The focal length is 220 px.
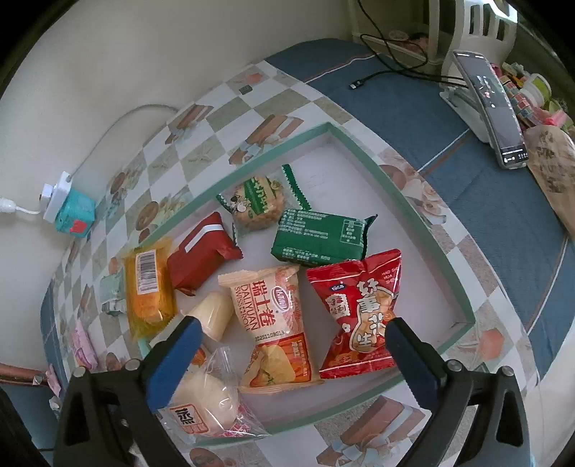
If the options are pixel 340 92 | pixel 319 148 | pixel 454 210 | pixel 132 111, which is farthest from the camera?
pixel 132 111

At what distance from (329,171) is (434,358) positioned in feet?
0.635

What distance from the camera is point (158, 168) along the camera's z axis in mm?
296

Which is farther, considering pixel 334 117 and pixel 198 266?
pixel 334 117

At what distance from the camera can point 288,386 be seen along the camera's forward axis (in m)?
0.139

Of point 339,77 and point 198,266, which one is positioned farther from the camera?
point 339,77

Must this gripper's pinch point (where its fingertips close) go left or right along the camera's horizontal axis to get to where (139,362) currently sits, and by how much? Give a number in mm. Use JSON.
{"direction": "left", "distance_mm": 60}

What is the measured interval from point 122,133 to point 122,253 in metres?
0.252

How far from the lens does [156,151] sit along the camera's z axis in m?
0.312

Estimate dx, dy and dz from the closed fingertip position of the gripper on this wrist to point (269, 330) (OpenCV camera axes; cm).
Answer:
(-1.6, 1.7, 1.6)

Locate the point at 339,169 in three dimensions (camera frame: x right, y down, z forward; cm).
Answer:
(4.9, -8.5, 21.0)

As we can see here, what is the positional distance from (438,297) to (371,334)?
80 mm

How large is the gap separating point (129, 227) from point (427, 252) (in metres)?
0.390

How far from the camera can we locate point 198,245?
0.195m

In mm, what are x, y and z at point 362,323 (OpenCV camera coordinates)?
(45, 45, 131)

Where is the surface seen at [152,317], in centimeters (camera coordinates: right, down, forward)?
(-13.4, 6.2, 17.8)

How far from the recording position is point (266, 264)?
0.202m

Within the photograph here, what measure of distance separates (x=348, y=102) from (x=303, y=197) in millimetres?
168

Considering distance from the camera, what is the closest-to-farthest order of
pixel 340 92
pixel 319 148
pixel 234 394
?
pixel 234 394, pixel 319 148, pixel 340 92

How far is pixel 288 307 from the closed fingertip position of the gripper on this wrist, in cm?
2.6

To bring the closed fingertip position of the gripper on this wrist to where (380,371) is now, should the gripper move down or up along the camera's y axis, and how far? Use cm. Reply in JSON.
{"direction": "down", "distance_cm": 6.1}

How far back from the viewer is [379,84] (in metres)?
0.235

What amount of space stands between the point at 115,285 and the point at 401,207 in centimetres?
34.1

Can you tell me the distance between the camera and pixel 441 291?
15.6 centimetres

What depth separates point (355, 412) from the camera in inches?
5.86

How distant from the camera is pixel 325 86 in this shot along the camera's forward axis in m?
0.254

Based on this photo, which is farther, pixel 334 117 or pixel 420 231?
pixel 334 117
